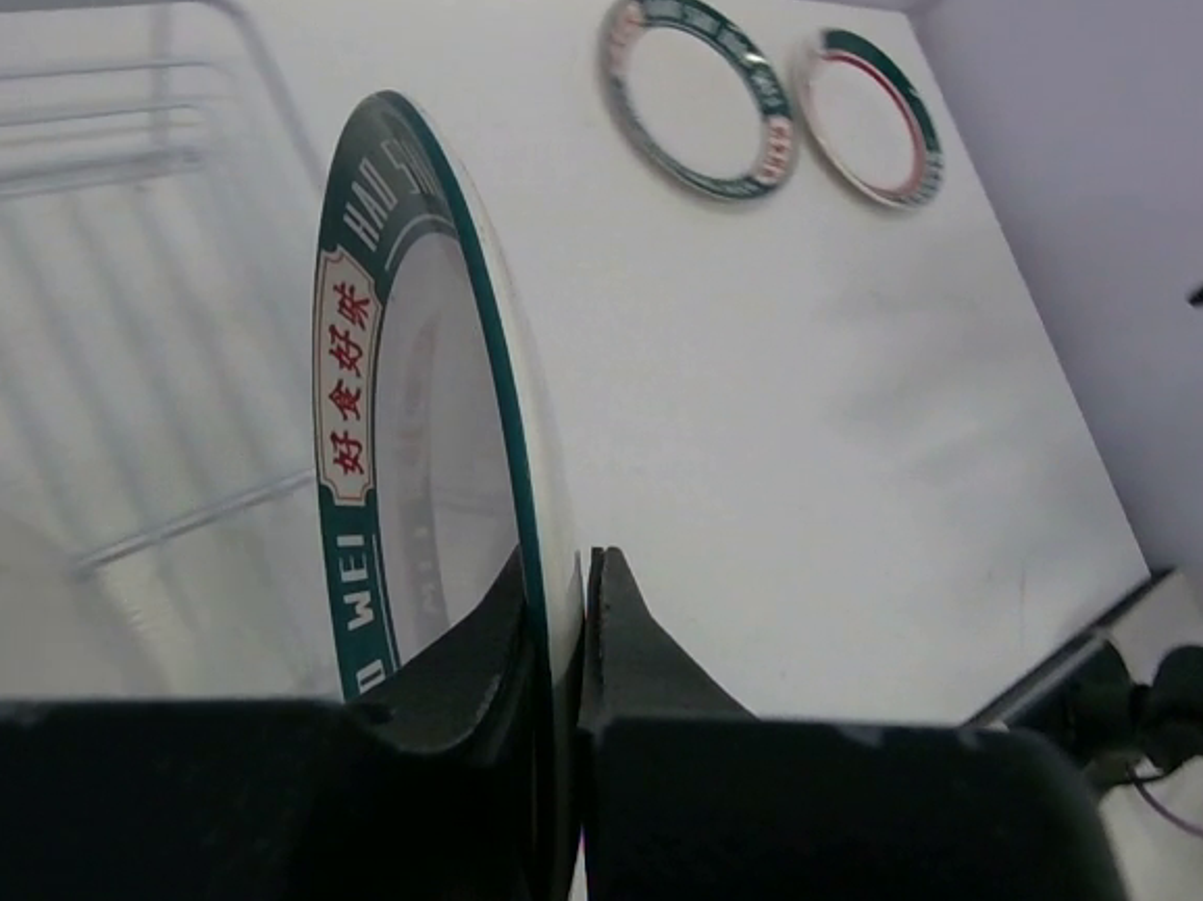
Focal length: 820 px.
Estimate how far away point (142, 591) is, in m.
0.393
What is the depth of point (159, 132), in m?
0.457
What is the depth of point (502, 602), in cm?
11.1
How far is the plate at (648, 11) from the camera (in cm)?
67.5
